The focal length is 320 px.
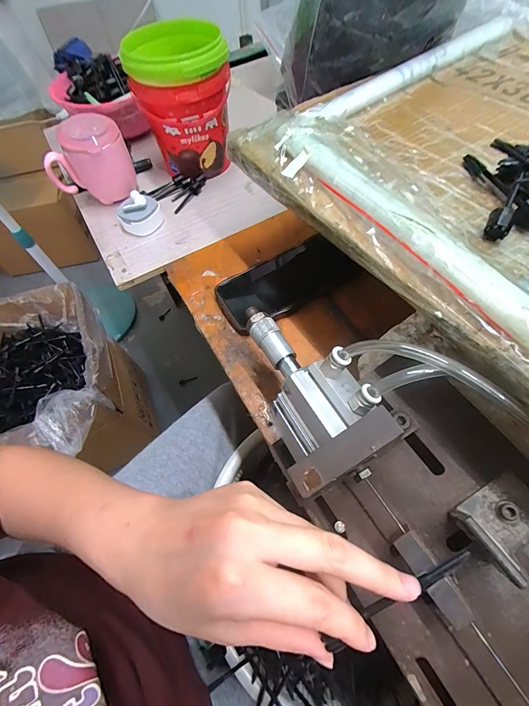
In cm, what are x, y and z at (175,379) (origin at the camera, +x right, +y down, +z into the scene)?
(-31.4, 9.4, 112.8)

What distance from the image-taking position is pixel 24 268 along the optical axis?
56.50 inches

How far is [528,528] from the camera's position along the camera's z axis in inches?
7.80

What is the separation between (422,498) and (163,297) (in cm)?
127.4

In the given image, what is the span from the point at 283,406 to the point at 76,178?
1.549 ft

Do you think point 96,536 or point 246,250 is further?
point 246,250

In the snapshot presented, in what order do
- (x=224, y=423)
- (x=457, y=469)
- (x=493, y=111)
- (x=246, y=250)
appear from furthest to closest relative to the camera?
(x=224, y=423)
(x=246, y=250)
(x=493, y=111)
(x=457, y=469)

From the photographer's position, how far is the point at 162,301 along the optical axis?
1.323 m

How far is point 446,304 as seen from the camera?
0.191 m

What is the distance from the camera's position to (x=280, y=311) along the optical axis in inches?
14.02

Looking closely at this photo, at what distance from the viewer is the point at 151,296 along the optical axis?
4.450 feet

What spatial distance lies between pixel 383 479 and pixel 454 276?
14.9 cm

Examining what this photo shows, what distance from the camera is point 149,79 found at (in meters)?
0.393

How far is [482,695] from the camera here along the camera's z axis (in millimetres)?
185

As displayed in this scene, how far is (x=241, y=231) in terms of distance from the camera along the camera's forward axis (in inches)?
17.34

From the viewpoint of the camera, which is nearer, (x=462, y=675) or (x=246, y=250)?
(x=462, y=675)

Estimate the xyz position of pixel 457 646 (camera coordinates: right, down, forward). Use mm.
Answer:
(118, 179, 195)

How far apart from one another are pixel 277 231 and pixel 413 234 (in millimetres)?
253

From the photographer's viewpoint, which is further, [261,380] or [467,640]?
[261,380]

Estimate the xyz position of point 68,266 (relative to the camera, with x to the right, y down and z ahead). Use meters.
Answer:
(-0.896, -0.395, 1.462)

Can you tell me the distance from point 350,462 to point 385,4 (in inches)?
16.77

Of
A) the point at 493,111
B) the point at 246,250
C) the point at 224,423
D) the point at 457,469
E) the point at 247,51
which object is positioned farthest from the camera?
the point at 247,51

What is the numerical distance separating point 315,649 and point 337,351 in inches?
6.36
